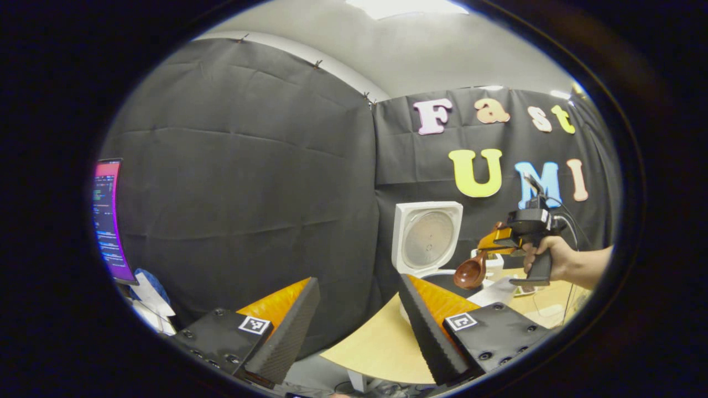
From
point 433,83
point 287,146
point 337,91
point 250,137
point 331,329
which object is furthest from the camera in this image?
point 433,83

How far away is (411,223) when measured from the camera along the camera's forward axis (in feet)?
1.597

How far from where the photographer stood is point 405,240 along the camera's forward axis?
0.495 meters

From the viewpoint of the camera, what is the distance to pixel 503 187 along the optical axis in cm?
76.1

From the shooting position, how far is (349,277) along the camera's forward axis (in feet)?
3.368

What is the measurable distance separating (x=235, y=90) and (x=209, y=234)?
65.4cm

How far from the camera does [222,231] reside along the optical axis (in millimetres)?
492

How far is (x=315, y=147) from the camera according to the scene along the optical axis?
2.818 ft

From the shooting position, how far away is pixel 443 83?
1.986 meters

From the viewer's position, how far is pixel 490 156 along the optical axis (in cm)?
80.5

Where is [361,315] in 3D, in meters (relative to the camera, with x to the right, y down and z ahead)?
(0.047, 0.987, 1.080)

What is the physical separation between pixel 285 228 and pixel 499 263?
0.911 metres

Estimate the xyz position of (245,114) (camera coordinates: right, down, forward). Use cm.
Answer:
(-44.7, -40.2, 53.3)

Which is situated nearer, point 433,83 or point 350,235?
point 350,235

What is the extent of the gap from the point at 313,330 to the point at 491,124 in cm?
182.4

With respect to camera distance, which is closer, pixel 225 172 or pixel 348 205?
pixel 225 172

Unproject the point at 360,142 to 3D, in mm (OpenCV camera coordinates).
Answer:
(40, -470, 1182)

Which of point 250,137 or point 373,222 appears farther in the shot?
point 373,222

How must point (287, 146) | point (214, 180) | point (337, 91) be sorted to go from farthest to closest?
point (337, 91) > point (287, 146) > point (214, 180)

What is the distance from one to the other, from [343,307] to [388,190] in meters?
0.959

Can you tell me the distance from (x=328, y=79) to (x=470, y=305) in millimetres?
1351

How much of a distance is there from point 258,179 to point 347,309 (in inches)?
41.39

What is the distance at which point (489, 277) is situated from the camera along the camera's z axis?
1.599 feet
